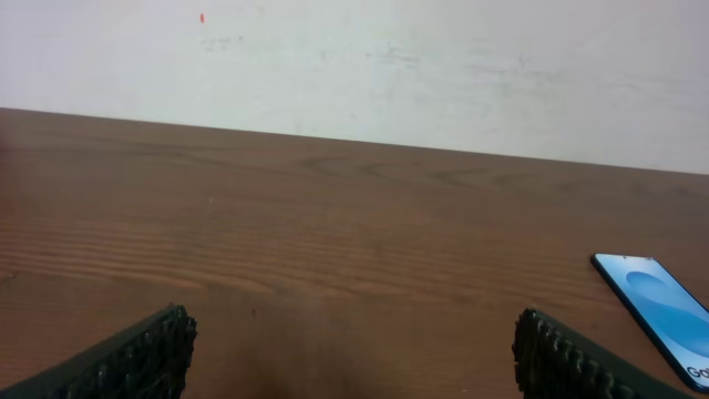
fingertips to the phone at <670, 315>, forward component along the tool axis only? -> About 7.2 in along the axis.
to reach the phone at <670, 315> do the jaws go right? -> yes
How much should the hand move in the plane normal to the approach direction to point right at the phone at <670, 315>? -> Go 11.6 in right and 6.7 in down.
